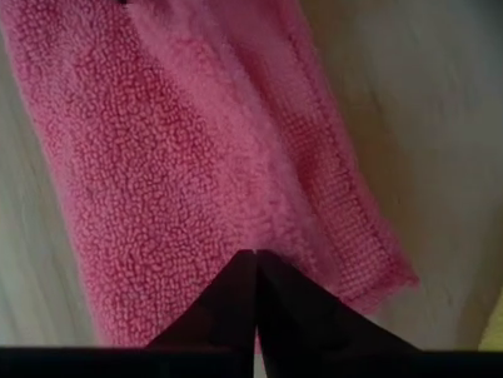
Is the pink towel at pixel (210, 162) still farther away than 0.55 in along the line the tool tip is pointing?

Yes.

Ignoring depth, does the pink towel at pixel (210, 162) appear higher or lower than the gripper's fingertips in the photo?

Higher.

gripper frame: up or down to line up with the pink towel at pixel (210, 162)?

Up.

